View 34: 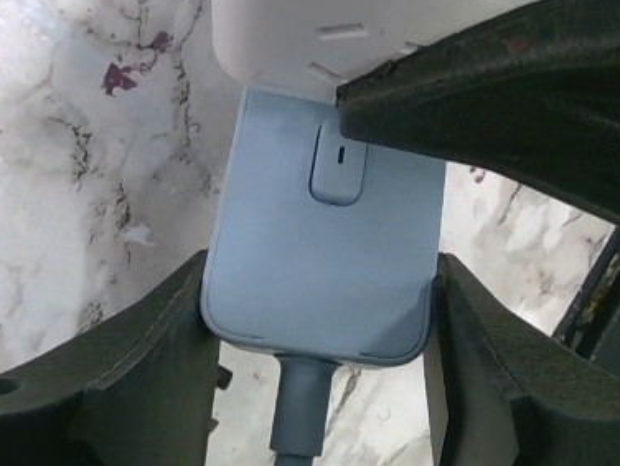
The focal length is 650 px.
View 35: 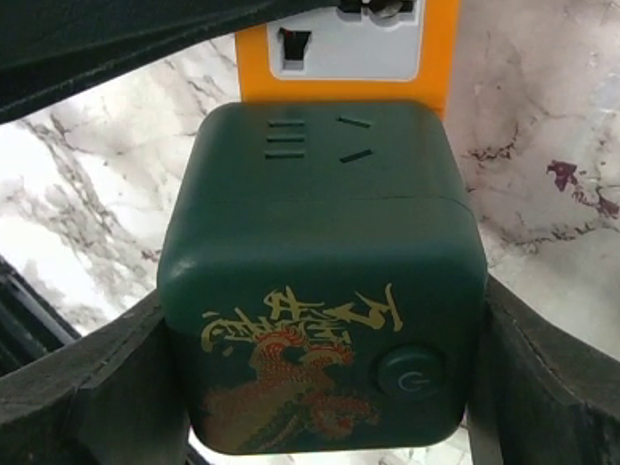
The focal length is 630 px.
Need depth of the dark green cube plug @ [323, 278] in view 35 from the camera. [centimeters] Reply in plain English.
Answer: Somewhere near 10.4 cm.
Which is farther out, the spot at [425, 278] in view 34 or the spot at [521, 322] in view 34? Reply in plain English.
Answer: The spot at [425, 278] in view 34 is the more distant one.
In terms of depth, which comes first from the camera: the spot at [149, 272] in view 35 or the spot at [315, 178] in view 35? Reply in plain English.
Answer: Going with the spot at [315, 178] in view 35.
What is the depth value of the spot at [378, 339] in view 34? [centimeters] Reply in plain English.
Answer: It's roughly 12.1 cm from the lens.
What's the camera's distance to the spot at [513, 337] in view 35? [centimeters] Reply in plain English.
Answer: Depth: 10.1 cm.
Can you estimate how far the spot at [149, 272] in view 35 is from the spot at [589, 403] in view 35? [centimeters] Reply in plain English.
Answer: That's roughly 26.8 cm.
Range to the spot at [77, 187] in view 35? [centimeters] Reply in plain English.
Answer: The spot at [77, 187] in view 35 sits about 33.6 cm away.
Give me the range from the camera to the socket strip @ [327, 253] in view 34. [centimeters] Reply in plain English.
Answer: It's about 12.2 cm away.
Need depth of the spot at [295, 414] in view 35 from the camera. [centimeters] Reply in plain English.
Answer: Roughly 12.3 cm from the viewpoint.
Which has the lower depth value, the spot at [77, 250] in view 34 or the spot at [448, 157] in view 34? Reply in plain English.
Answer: Pretty sure it's the spot at [448, 157] in view 34.
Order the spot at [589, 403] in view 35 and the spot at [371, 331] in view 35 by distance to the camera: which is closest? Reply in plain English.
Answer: It looks like the spot at [589, 403] in view 35 is nearer.
